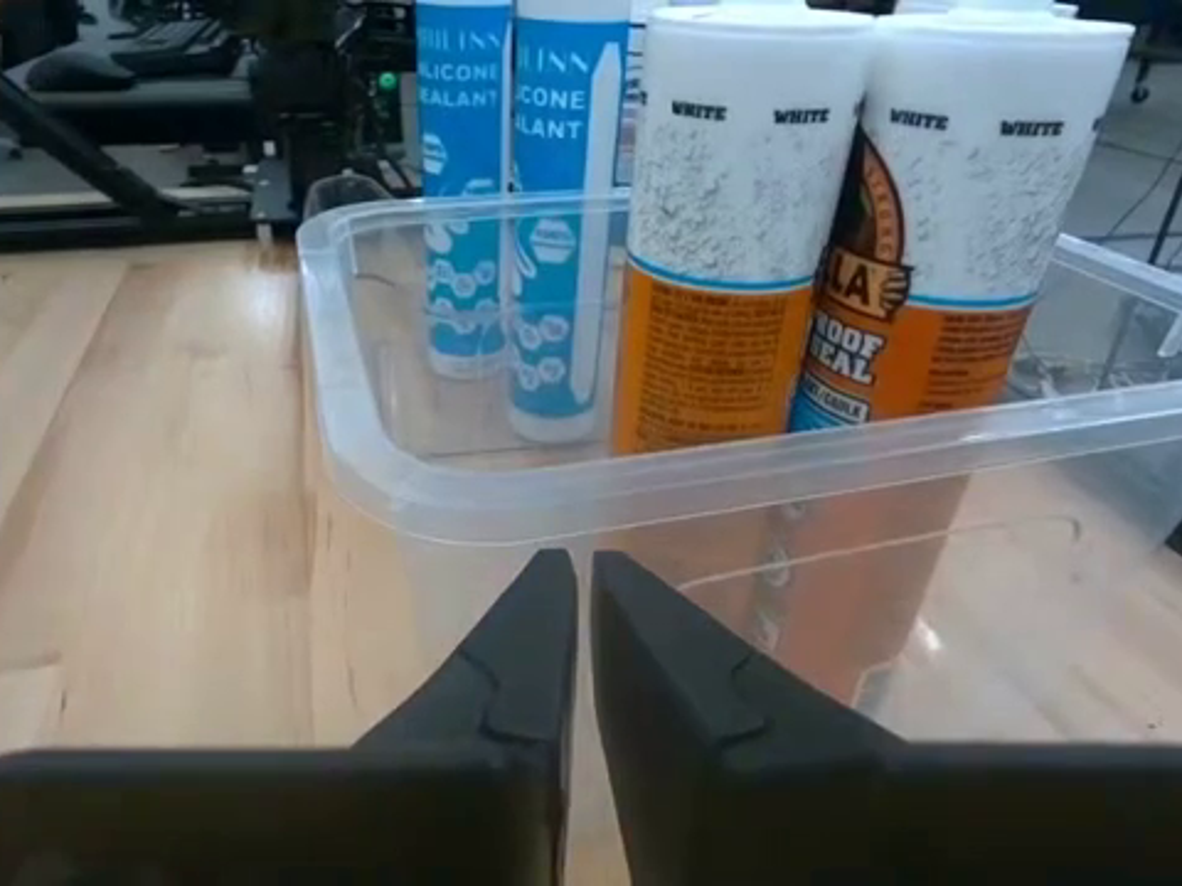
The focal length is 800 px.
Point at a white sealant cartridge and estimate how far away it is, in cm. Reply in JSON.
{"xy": [757, 70], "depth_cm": 15.4}
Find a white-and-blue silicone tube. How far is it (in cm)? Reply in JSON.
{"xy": [456, 87], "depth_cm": 39.5}
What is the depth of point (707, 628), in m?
0.080
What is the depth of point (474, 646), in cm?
7.5
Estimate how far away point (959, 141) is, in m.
0.156
